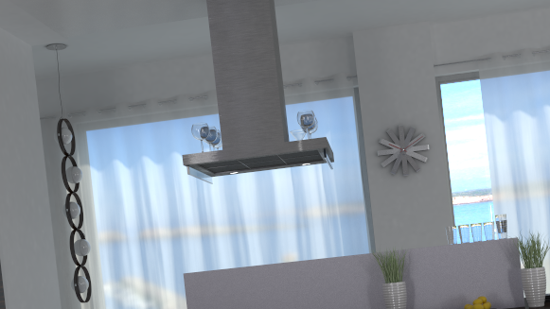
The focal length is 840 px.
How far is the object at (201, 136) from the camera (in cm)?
582.9
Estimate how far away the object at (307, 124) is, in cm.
578.1
